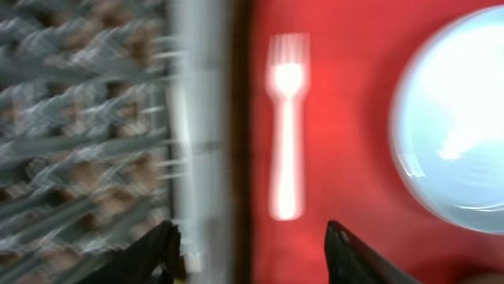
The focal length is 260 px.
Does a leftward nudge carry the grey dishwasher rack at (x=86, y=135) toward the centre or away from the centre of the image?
Away from the centre.

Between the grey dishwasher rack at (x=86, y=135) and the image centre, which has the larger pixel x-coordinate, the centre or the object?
The centre.

